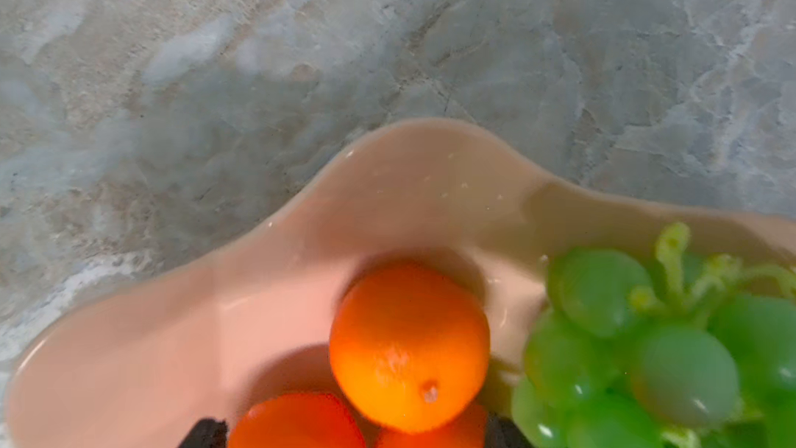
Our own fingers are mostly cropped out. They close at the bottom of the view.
Operator: Where along the depth axis is the tangerine near (x=411, y=345), counting from the camera?
Robot: Around 12.6 centimetres.
Operator: How far apart are the fingertips and the fruit bowl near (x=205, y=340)?
Robot: Something like 5.3 centimetres.
Operator: right shift needed to reach the tangerine near (x=411, y=345)?
Robot: yes
